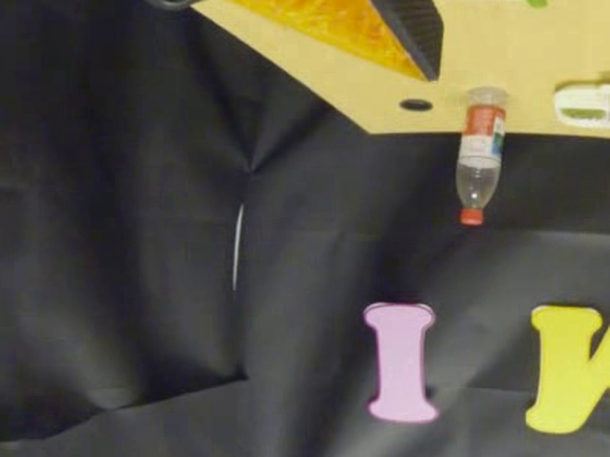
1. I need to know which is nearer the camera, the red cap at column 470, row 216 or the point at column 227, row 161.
red cap at column 470, row 216
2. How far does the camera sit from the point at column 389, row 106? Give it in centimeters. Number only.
83
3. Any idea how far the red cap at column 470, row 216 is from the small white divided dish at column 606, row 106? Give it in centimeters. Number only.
28
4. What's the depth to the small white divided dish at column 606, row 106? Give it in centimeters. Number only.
60
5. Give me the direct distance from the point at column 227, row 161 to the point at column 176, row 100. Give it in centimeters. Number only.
22
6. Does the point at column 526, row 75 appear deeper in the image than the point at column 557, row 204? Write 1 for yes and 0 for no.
0
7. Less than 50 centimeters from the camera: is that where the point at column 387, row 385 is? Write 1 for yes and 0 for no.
0
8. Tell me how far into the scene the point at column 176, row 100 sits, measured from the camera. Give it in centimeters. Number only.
101
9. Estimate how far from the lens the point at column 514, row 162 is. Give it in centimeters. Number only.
95
